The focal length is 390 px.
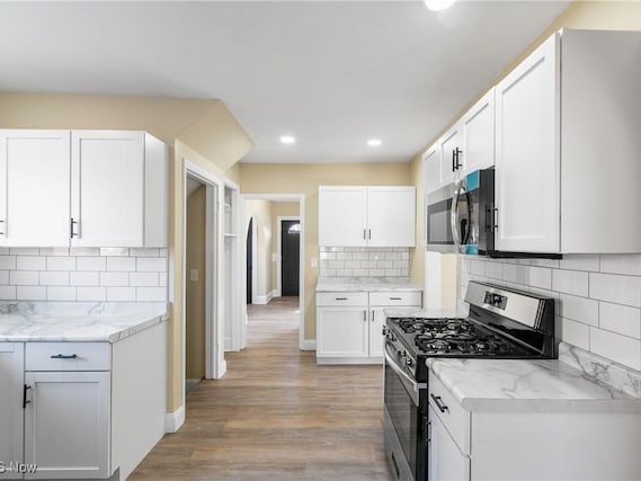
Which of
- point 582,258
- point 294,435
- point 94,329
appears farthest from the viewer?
point 294,435

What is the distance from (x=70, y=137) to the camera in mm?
2571

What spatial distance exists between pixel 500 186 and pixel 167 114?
2399 millimetres

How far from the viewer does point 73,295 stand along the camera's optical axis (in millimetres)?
2858

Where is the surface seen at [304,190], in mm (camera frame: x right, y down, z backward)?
(-201, -645, -5077)

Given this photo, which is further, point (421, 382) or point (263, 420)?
point (263, 420)

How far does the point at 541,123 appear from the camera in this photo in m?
1.35

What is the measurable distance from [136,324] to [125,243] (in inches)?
21.1

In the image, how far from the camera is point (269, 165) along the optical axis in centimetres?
509

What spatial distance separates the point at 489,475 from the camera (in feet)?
4.21

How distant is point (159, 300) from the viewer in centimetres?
288

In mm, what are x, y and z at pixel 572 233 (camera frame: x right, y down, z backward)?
(843, -23, -1271)

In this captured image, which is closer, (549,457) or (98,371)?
(549,457)

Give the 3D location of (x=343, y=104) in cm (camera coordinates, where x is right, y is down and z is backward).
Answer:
(17, -102, -292)

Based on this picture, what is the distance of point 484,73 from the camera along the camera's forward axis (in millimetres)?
2359

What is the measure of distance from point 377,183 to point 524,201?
11.8 feet

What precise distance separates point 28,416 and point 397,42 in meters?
2.82

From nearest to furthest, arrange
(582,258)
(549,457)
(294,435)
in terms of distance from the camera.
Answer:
(549,457) < (582,258) < (294,435)

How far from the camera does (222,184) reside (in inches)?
160

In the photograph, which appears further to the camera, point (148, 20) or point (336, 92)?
point (336, 92)

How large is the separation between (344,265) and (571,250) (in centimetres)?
378

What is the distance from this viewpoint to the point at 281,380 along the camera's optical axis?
394 cm

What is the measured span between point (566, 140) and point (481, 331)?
4.25ft
